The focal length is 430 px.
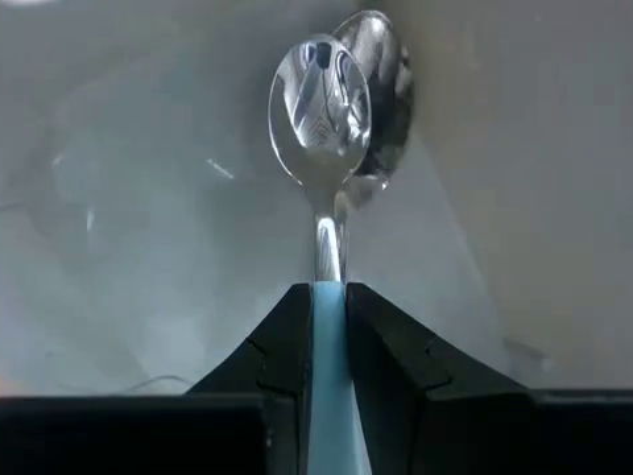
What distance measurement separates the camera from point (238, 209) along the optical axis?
0.142 m

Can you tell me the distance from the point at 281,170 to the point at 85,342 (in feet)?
0.275

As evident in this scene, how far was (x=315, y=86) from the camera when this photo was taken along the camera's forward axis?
119mm

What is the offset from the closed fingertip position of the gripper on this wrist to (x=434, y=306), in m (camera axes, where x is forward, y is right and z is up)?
(0.061, 0.040, -0.009)

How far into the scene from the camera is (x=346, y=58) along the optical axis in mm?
119

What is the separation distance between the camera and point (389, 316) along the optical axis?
0.281 ft

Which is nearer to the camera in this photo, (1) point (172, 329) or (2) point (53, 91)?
(2) point (53, 91)

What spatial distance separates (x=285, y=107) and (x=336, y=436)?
85 mm

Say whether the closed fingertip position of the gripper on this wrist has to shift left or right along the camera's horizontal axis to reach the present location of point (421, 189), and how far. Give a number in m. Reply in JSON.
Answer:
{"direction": "right", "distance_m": 0.033}

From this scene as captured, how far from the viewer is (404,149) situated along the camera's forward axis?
0.152 m

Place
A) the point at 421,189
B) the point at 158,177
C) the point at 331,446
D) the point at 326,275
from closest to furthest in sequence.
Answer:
the point at 331,446 < the point at 326,275 < the point at 158,177 < the point at 421,189

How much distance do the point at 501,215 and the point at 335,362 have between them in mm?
90

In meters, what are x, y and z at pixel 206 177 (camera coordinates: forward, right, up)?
(0.137, -0.035, 0.019)

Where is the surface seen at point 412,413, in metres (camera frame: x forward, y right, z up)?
(0.062, 0.014, -0.025)

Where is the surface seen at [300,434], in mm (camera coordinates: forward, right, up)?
(67, -3, -31)

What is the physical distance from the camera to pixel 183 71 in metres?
0.130

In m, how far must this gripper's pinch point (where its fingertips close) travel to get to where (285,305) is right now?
0.022

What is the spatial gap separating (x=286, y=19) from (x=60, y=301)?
0.371 feet

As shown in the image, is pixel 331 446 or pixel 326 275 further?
pixel 326 275

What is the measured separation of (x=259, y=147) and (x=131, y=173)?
41mm

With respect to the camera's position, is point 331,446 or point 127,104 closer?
point 331,446

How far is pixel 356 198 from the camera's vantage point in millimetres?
151

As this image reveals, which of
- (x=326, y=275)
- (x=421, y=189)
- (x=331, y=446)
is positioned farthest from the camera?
(x=421, y=189)

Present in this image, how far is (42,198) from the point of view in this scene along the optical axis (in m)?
0.123

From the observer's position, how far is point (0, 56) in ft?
0.376

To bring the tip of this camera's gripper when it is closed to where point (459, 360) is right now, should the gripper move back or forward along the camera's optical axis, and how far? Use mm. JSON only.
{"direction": "back", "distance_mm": 42}

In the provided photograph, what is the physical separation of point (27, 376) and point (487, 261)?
0.161 metres
